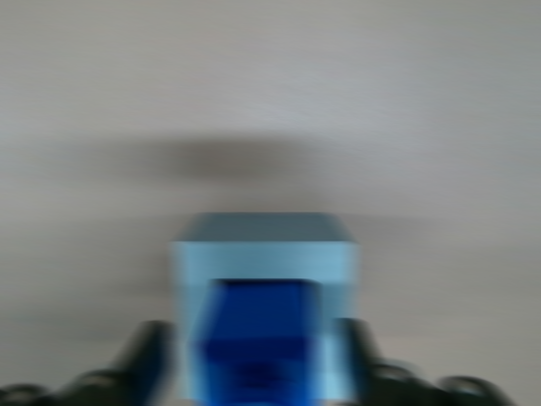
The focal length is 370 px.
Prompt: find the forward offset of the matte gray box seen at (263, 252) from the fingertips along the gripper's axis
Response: 41 millimetres

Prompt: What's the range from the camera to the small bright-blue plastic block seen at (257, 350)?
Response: 143 millimetres

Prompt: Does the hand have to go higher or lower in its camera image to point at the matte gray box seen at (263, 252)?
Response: up

